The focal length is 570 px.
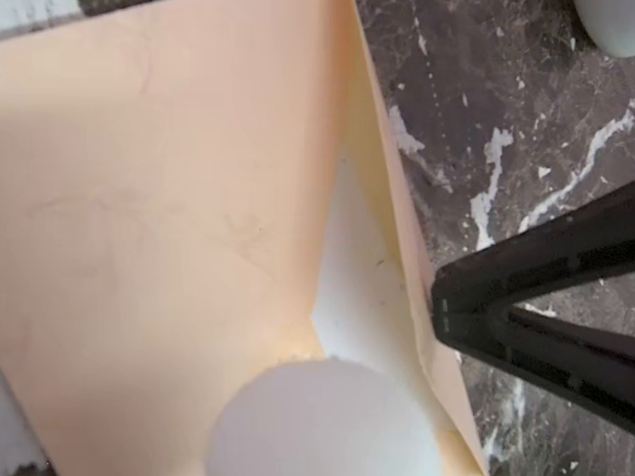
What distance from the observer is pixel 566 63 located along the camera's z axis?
246 mm

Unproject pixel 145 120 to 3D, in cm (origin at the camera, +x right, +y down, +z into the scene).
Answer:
(-3.4, -2.2, 11.4)

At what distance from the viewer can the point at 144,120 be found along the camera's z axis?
113mm

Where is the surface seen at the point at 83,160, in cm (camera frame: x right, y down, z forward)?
(-4.3, -1.3, 10.5)

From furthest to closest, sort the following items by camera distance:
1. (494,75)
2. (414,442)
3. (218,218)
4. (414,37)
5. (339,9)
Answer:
(494,75)
(414,37)
(339,9)
(218,218)
(414,442)

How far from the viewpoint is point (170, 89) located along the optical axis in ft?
0.39

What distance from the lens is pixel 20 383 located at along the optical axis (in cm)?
9.7

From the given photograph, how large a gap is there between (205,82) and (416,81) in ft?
0.25

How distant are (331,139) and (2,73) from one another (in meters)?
0.08

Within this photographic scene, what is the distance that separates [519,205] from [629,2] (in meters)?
0.09

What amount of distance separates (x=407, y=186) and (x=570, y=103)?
0.395ft

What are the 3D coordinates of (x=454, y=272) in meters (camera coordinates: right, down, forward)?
(0.031, 0.008, 0.130)

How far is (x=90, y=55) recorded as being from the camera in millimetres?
106

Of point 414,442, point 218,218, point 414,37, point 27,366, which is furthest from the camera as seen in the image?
point 414,37

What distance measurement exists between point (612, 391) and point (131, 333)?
0.10 metres

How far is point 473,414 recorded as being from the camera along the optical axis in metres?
0.19

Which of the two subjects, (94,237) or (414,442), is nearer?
(414,442)

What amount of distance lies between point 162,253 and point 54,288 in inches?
0.85

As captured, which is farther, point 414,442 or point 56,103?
point 56,103

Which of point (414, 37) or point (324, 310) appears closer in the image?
point (324, 310)

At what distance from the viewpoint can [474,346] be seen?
13.1 centimetres

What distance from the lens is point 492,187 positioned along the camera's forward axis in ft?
0.67

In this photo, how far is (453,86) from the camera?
0.620ft
